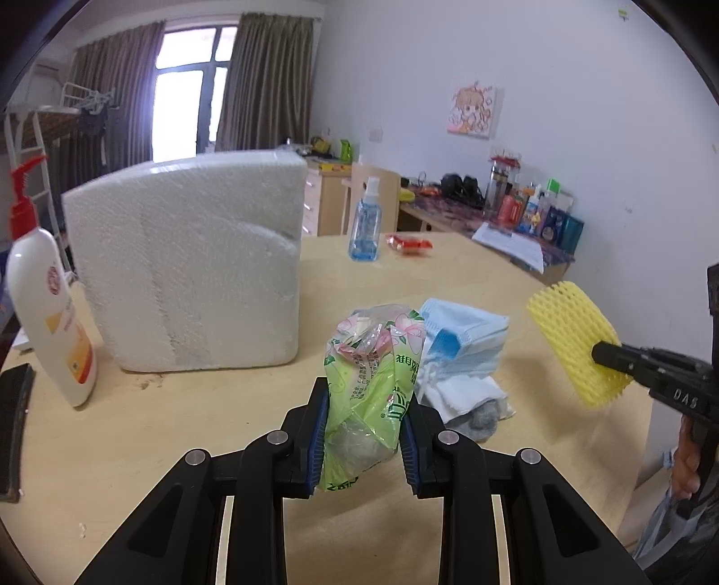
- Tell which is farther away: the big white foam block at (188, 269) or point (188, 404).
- Point (188, 404) lies farther out.
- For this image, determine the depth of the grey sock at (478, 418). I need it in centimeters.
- Close to 18.0 cm.
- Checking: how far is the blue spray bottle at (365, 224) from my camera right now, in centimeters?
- 39.6 cm, roughly.
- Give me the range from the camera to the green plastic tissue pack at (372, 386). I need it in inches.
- I'd estimate 3.8 in.
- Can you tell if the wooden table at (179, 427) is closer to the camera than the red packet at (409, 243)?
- yes
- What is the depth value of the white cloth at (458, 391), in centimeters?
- Around 18.3 cm.
